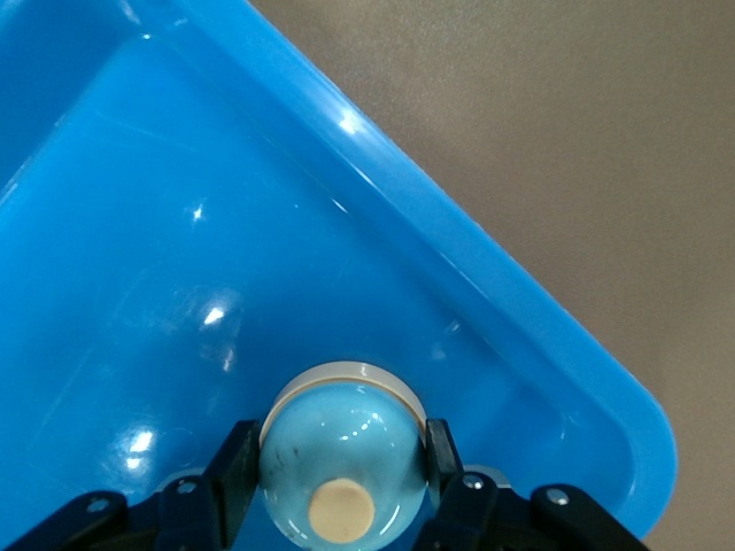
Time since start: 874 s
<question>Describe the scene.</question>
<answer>A black two-fingered gripper holds a rounded, glossy light-blue object with a cream rim and a cream circle on it. Beneath it is a shiny bright-blue plastic tray, resting on a plain brownish surface.</answer>
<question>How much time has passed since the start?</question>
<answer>874 seconds</answer>
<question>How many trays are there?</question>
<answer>There is one tray.</answer>
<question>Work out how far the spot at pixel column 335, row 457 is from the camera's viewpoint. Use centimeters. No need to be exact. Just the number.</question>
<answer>13</answer>
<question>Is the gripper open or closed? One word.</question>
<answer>Closed</answer>
